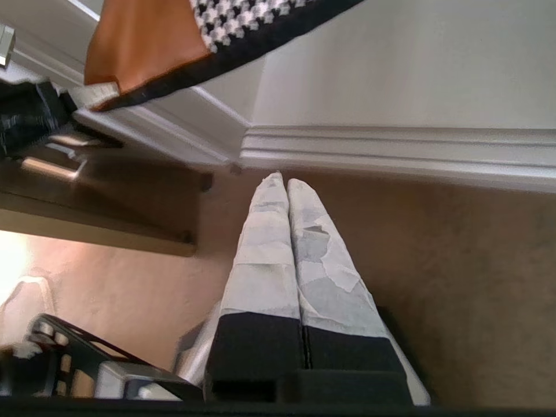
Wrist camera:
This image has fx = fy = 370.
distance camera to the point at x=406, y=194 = 34.4 inches.
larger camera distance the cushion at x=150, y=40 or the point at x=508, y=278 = The point at x=508, y=278.
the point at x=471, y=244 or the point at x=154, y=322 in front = The point at x=471, y=244.
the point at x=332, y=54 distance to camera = 36.9 inches.
